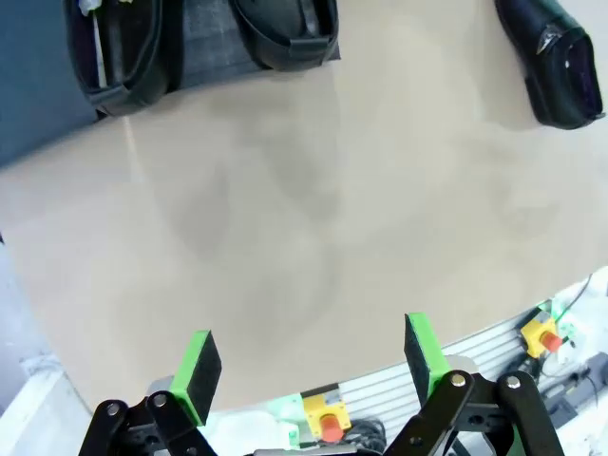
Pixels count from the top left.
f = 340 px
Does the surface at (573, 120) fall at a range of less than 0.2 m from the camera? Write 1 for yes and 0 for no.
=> 0
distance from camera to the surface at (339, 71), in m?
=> Depth: 0.343 m.
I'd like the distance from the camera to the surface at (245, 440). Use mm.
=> Its depth is about 540 mm.
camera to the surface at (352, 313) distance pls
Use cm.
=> It's 42.0 cm away.
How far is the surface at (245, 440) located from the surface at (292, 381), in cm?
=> Approximately 22.3 cm.
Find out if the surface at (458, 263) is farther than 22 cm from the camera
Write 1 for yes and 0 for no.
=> 1
